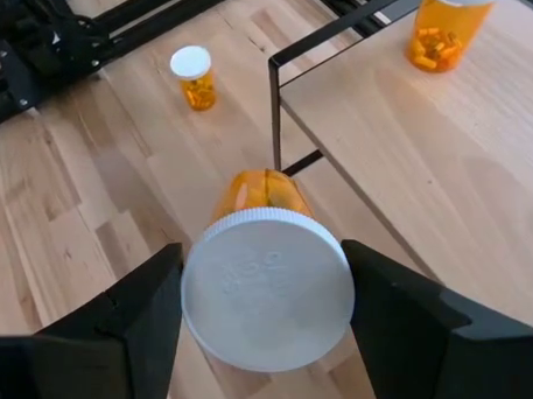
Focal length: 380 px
The round white cap seen at (191, 57): how wide in centimeters? 4.4 cm
How far away does the stray bottle seen at (456, 1) sit from the point where this was shot in centimeters? 21.7 cm
What distance is the round white cap seen at (191, 57) from the camera at in centimeters? 42.3 cm
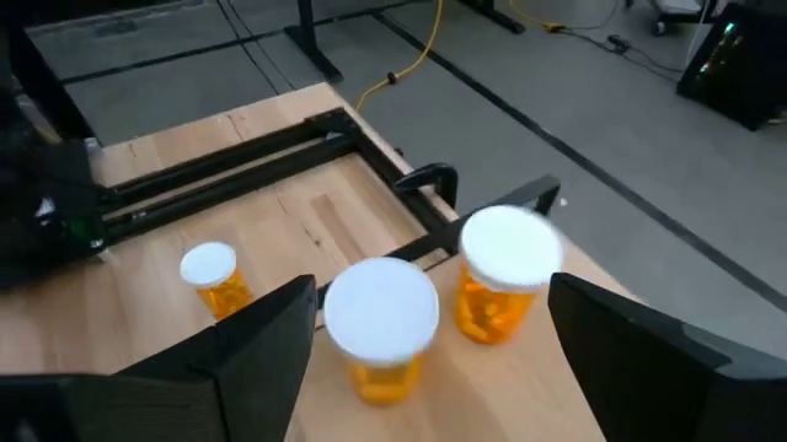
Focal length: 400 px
How far away does the round white cap seen at (209, 262) sit from the point where this was shot in centimeters? 34.2 cm
What distance is the stray bottle seen at (509, 240) from the camera at in centimeters? 17.6 cm
